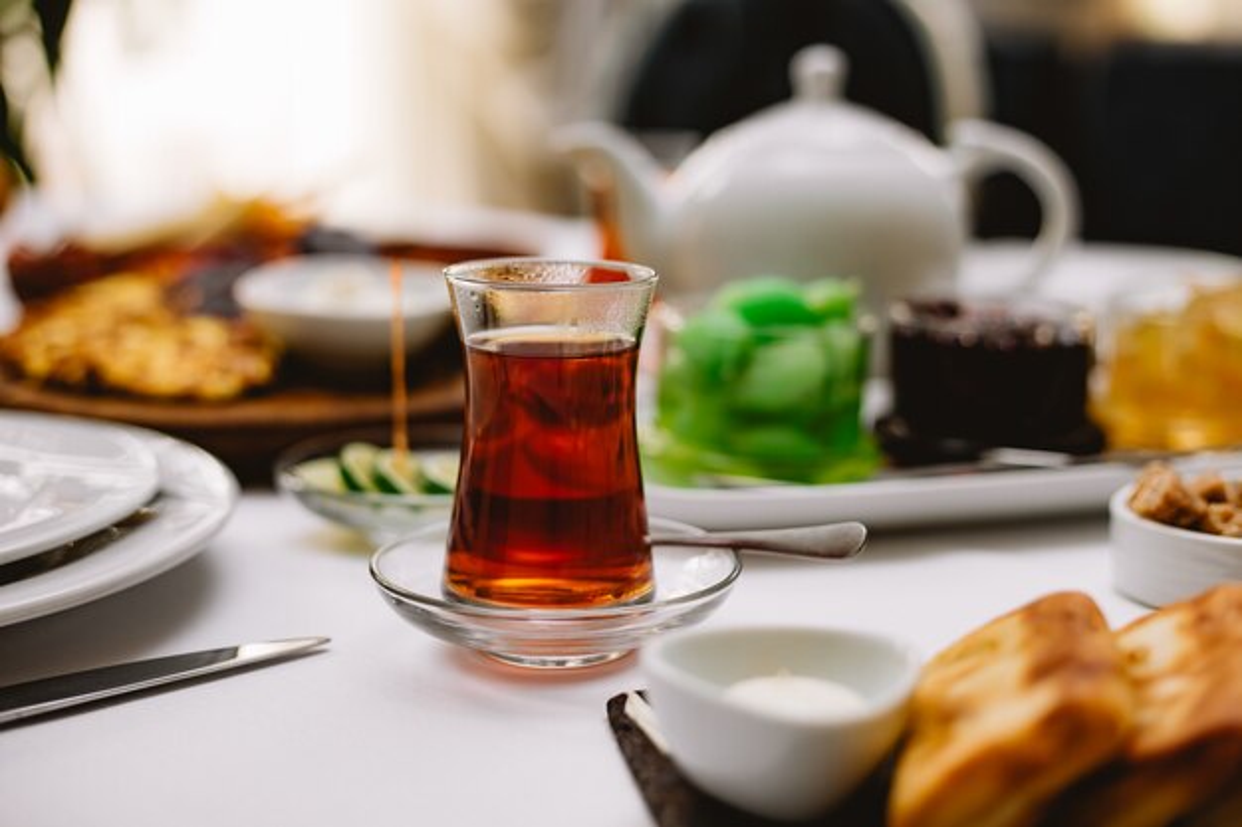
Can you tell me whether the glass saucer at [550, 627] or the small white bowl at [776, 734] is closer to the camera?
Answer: the small white bowl
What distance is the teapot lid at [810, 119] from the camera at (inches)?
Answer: 36.8in
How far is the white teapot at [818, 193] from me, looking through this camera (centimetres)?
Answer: 90.7cm
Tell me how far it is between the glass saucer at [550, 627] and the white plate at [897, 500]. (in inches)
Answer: 6.9in
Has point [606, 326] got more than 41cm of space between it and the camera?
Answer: yes
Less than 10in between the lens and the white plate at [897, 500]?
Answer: no
